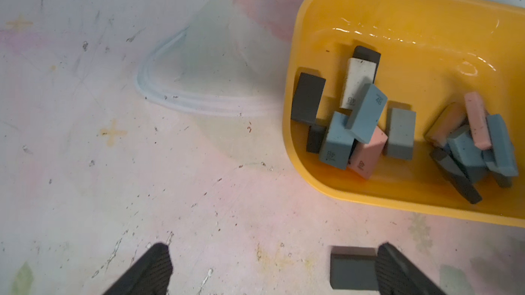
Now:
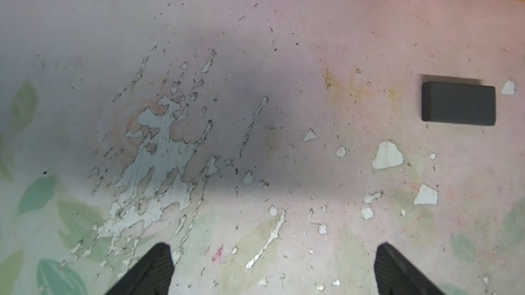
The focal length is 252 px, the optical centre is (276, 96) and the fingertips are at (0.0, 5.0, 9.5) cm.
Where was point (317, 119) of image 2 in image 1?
[250, 286]
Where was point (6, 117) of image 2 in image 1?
[7, 294]
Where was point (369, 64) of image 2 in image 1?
[291, 238]
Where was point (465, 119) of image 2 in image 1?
[359, 288]
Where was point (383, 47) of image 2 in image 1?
[302, 224]
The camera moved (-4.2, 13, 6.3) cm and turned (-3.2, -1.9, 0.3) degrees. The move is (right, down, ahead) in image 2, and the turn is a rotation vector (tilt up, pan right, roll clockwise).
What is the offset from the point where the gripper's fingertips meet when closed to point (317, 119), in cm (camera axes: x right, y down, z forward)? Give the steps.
Match in image 1: (250, 286)
Lens distortion: small, but non-square pixels can throw off triangulation
Estimated depth ≈ 16.8 cm
Right of the camera = (x - centre x) × depth / focal length = (317 - 276) × 16.8 / 252 = 2.7 cm
Down from the camera = (y - centre y) × depth / focal length = (119 - 96) × 16.8 / 252 = 1.5 cm
Offset = (right, down, depth) - fingertips = (2.7, 1.5, 16.8) - (0.0, 5.0, 9.5) = (2.7, -3.5, 7.3) cm
Between the fingers? no
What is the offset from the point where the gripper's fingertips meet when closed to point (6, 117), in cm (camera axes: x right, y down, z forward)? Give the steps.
Match in image 1: (7, 294)
Lens distortion: small, but non-square pixels can throw off triangulation
Estimated depth ≈ 16.0 cm
Right of the camera = (x - centre x) × depth / focal length = (6 - 276) × 16.0 / 252 = -17.1 cm
Down from the camera = (y - centre y) × depth / focal length = (117 - 96) × 16.0 / 252 = 1.3 cm
Offset = (right, down, depth) - fingertips = (-17.1, 1.3, 16.0) - (0.0, 5.0, 9.5) = (-17.1, -3.7, 6.5) cm
Between the fingers? no
